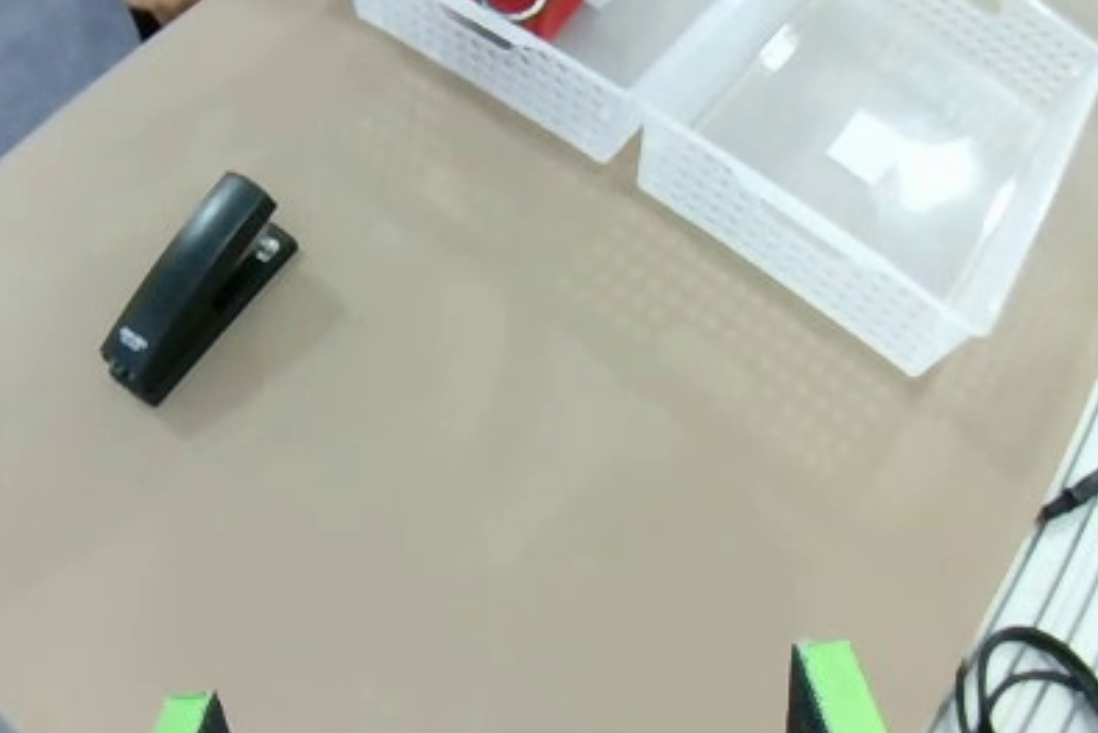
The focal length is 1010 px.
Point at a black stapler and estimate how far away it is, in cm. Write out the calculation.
Position in the image: (227, 252)
Opposite edges: (118, 378), (272, 198)
Span in the image = √((272 - 118)² + (378 - 198)²) = 237 px
True span ≈ 11.7 cm
Distance = focal length × true span / span in the image = 1010 × 11.7 / 237 = 49.9 cm
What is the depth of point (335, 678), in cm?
45.2
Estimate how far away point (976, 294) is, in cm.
48.6
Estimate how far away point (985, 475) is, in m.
0.489
